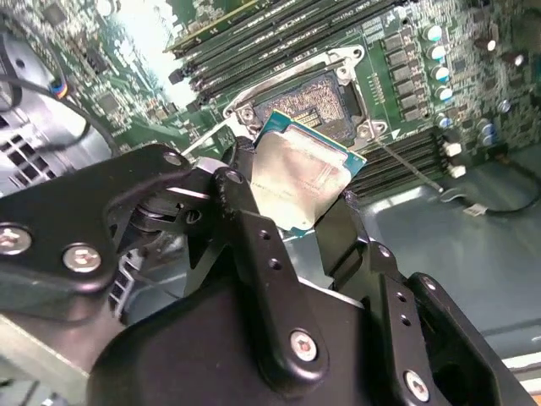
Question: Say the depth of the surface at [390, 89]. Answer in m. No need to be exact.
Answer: 0.23

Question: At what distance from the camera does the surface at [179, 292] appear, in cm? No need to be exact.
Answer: 31

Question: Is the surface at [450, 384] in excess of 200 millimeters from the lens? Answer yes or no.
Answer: No

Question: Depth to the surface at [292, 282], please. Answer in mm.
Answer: 76

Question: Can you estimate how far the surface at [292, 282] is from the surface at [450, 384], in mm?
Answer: 55

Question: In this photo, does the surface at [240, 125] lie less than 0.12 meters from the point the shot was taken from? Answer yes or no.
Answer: No

